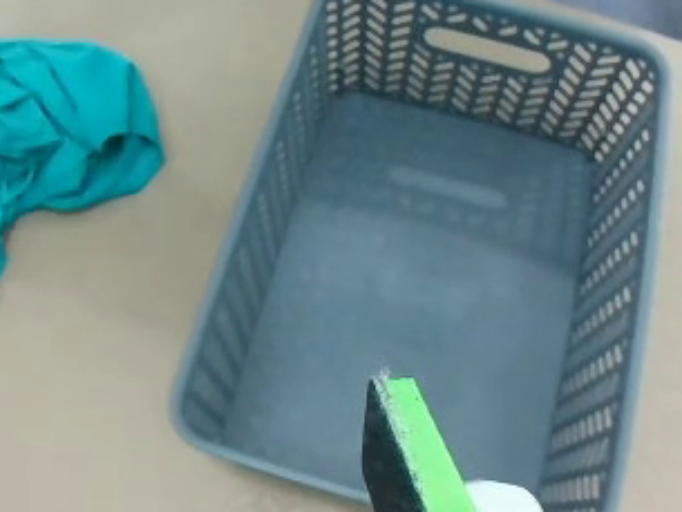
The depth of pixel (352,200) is 55 cm.
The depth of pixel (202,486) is 48 cm.
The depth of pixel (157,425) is 49 cm.
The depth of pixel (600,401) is 42 cm.
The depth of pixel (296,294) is 52 cm.
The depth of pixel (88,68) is 55 cm.
